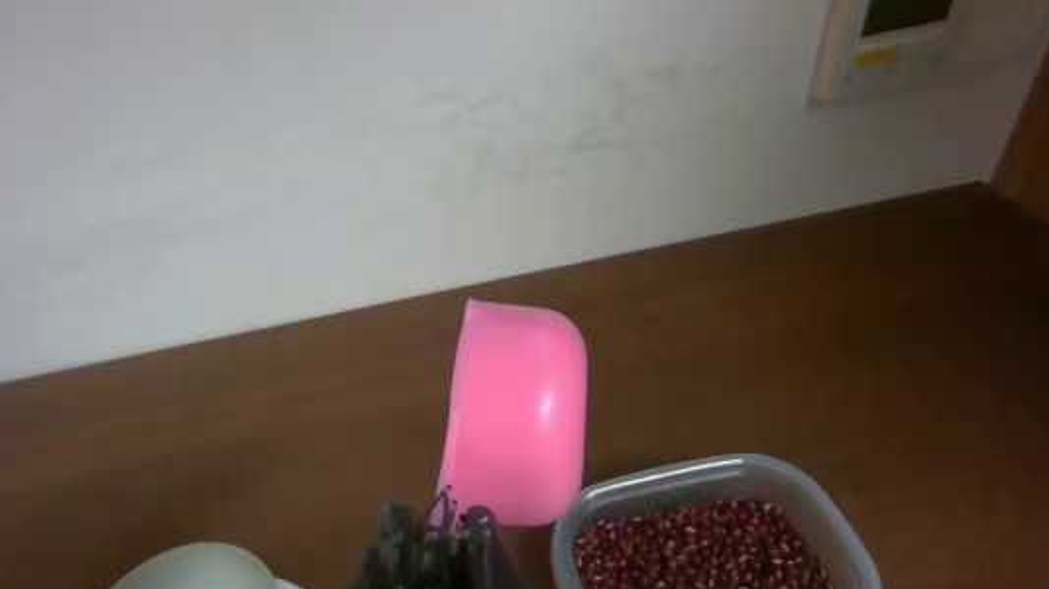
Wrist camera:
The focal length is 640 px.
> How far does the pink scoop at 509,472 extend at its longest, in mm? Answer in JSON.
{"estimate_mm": 39}
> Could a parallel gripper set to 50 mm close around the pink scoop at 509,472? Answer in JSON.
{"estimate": true}
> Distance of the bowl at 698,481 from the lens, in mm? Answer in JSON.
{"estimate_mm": 392}
